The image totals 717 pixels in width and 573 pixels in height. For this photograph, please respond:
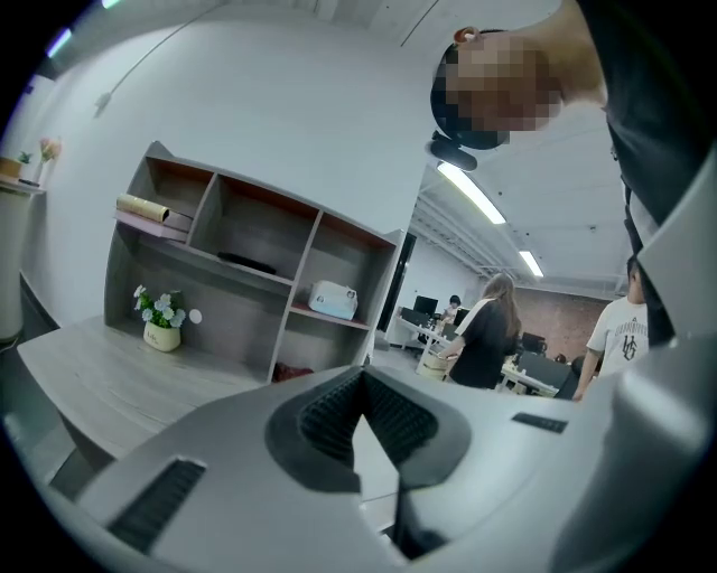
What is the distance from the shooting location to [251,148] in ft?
1.321

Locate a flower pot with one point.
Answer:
[163,325]

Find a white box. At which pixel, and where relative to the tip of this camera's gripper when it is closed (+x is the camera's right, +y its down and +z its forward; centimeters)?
[332,298], offset (-8.7, -1.8, 37.6)

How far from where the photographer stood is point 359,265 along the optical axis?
0.599 metres

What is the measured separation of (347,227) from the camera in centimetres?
48.7

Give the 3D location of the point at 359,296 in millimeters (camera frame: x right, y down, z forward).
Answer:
(-1, 36, 609)

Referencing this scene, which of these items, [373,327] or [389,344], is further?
[389,344]

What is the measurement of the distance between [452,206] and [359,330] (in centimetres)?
280.7

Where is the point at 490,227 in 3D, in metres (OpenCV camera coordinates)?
(2.324, -1.042, 2.463)

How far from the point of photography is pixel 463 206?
7.479 ft

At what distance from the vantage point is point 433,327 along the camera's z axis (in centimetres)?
281.9

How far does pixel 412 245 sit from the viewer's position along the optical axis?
374.1 cm

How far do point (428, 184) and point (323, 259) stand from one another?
224.8 centimetres

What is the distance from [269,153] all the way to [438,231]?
3.713 meters

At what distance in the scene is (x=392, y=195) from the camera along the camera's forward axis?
1.997 ft

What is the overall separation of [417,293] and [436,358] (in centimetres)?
168.0

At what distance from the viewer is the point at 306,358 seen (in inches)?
22.04

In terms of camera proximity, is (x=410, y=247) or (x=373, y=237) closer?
(x=373, y=237)

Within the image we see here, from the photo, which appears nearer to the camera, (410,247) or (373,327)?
(373,327)
